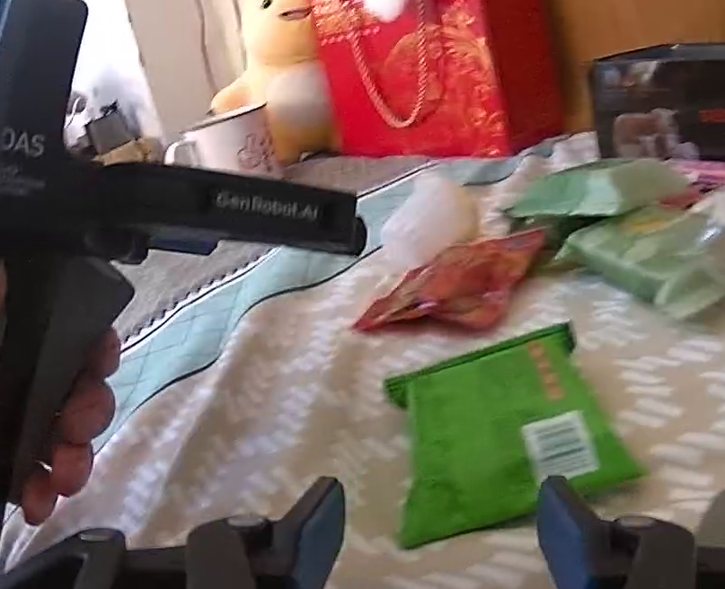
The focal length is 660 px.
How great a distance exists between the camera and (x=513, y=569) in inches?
6.31

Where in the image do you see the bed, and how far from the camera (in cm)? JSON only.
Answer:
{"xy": [275, 386], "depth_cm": 29.5}

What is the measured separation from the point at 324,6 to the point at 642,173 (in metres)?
0.434

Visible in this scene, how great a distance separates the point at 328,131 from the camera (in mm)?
718

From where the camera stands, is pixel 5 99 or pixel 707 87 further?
pixel 707 87

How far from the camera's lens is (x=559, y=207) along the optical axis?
1.012 feet

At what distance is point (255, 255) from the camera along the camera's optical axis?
1.519 feet

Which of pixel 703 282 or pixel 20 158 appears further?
pixel 703 282

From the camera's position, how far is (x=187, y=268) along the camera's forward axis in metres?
0.485

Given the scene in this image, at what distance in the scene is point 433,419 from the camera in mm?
223

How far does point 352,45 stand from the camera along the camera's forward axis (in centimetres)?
62.5

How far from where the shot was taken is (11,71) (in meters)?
0.159

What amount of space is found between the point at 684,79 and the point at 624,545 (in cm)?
34.3

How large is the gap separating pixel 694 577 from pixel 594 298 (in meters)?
0.222

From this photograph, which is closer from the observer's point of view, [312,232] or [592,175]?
[312,232]

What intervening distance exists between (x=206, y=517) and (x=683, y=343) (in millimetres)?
186

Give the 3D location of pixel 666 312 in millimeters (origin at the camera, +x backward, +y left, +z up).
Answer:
(-240, -117, -6)

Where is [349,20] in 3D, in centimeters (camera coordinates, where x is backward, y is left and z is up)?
(-61.1, 1.7, 26.6)
